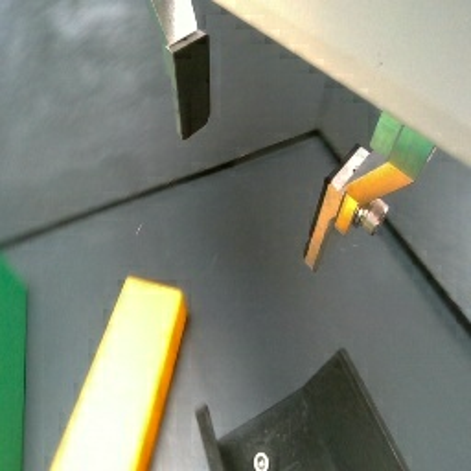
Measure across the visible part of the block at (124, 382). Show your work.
Actual size ≈ 5.5 cm
Edge pixels: (90, 370), (166, 398)
Apparent size = √((166 − 90)² + (398 − 370)²) = 81 px
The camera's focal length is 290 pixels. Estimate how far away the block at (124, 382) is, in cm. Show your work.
Depth = focal length × actual size ÷ apparent size = 290 × 5.5 ÷ 81 = 19.7 cm
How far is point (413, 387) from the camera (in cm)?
22.2
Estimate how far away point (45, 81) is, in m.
0.286
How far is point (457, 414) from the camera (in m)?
0.213
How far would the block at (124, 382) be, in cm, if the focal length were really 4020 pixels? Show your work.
Depth = focal length × actual size ÷ apparent size = 4020 × 5.5 ÷ 81 = 273.0 cm
